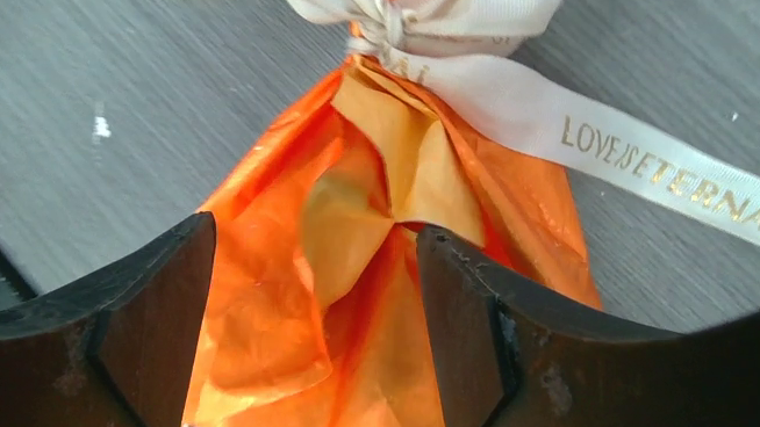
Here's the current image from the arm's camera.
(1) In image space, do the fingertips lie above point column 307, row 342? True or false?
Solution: True.
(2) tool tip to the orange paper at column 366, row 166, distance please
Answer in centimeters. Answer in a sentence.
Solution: Measured from the fingertips, the orange paper is 2.5 cm away.
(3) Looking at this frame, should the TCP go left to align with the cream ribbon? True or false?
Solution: False
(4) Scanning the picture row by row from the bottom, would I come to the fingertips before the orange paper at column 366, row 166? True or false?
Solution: True.
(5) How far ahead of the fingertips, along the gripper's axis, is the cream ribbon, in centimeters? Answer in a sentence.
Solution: Only counting the approach direction, the cream ribbon is forward of the fingertip plane by 4.6 cm.
